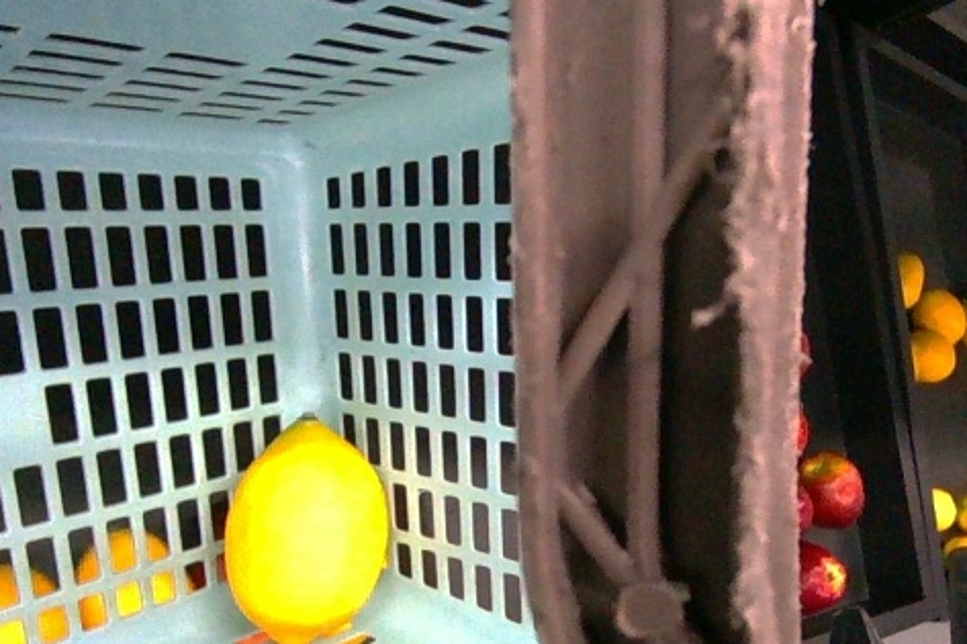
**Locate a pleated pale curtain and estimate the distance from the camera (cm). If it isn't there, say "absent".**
absent

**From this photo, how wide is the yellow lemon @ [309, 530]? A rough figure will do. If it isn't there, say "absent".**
7cm

